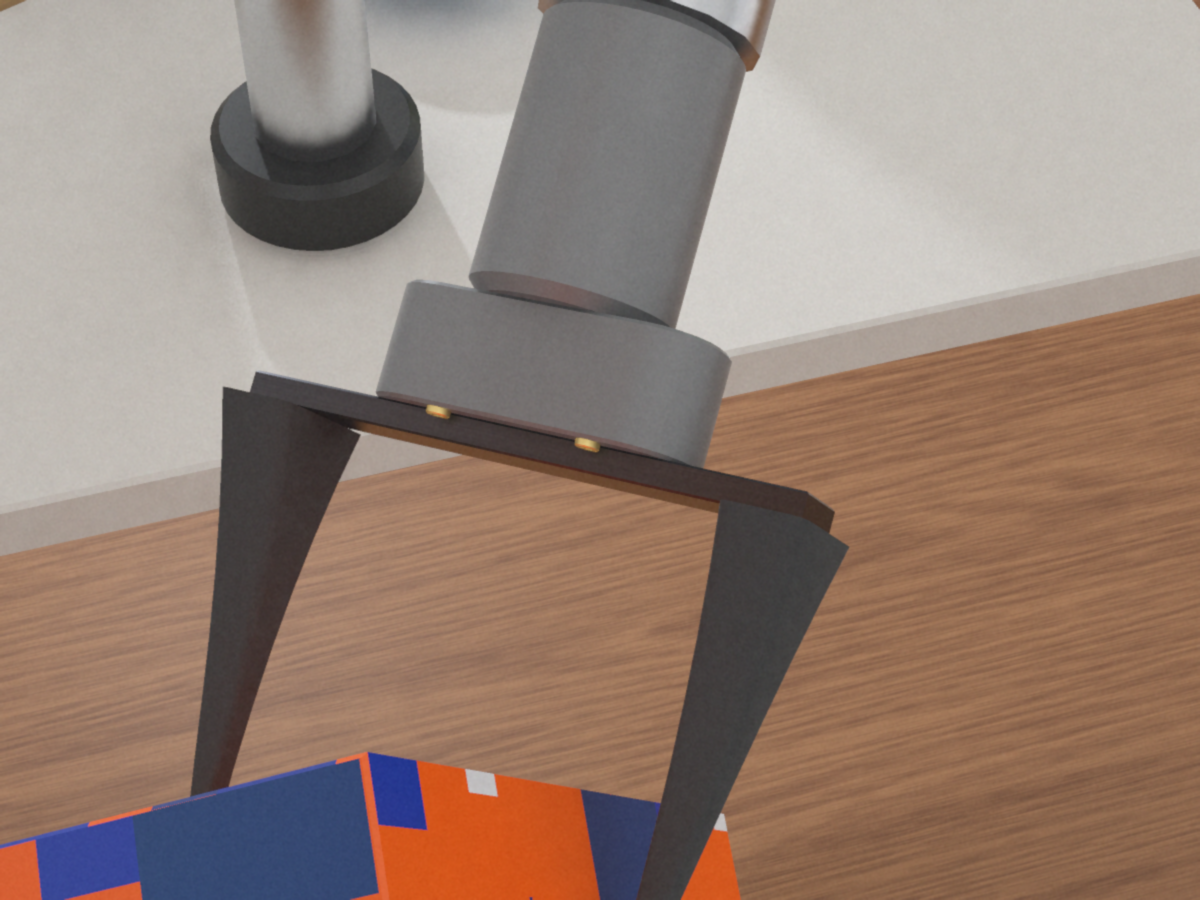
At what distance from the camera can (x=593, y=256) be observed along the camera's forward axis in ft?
1.381

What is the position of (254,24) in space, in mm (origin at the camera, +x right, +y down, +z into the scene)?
(-126, -155, 782)

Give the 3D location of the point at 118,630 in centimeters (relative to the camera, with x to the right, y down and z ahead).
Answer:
(-34.6, 13.0, 154.0)

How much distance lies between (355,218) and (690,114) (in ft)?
1.374

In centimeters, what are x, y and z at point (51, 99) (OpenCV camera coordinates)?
(-23.1, -14.7, 90.3)

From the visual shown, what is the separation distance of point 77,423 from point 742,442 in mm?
921

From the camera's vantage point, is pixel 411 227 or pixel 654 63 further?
pixel 411 227

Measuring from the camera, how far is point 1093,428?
1668 millimetres

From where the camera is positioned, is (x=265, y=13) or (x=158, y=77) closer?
(x=265, y=13)

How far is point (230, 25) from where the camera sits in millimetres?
934

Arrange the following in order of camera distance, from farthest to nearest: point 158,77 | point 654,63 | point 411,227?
1. point 158,77
2. point 411,227
3. point 654,63

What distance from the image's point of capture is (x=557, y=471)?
0.435 metres

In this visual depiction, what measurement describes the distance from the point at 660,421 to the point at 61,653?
1188 mm

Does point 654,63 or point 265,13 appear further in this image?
point 265,13

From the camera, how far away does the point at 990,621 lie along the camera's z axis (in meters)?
1.550

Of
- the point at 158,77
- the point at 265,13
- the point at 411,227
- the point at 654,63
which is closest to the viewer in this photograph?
the point at 654,63

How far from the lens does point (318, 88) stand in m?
0.801

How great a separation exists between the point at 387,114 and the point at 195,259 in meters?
0.095

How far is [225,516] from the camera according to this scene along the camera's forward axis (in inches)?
17.73

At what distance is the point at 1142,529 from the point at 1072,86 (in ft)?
2.472

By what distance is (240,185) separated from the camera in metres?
0.826

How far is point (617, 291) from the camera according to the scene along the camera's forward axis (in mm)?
422

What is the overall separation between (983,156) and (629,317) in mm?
491
